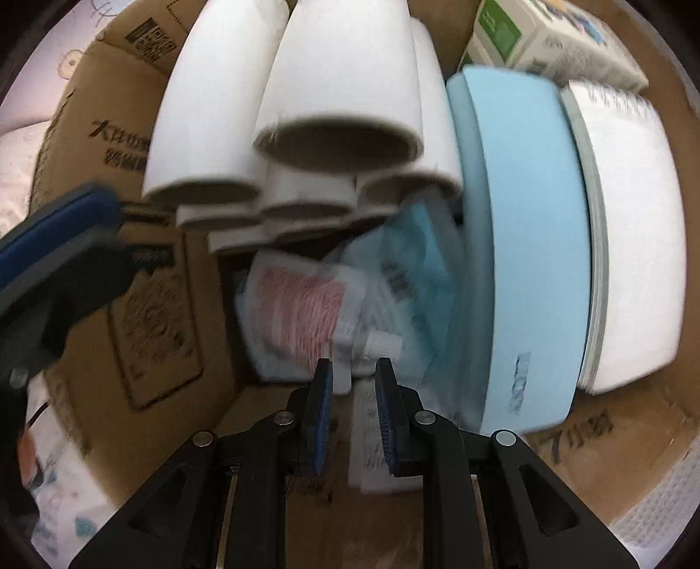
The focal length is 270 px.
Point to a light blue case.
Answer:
(530, 262)

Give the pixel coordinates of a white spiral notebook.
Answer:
[630, 244]

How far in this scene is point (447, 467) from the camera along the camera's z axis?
0.179ft

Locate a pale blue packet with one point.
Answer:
[411, 280]

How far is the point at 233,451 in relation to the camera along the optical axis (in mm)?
67

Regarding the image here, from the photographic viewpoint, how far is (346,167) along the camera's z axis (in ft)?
0.28

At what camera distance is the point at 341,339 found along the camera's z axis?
143mm

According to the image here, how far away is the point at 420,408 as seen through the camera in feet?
0.27

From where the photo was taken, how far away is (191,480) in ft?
0.16

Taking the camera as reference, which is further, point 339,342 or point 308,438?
point 339,342

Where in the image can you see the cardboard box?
(145, 315)

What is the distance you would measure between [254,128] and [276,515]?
104 millimetres

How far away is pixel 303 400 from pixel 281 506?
0.05 meters

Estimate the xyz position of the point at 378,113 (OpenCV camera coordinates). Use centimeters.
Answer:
(0.7, -4.9, 6.1)

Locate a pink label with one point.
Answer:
[306,319]

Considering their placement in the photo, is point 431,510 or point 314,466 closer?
point 431,510

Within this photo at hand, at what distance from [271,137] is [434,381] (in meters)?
0.14

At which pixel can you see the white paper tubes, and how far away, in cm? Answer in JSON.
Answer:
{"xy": [332, 83], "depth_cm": 5.8}

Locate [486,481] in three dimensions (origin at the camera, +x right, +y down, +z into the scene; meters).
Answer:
(0.039, 0.055, 0.057)

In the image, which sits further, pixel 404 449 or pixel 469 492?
pixel 404 449

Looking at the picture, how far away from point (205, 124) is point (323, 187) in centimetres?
5.3

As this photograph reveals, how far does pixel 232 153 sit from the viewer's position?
0.223 ft

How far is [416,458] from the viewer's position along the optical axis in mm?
65
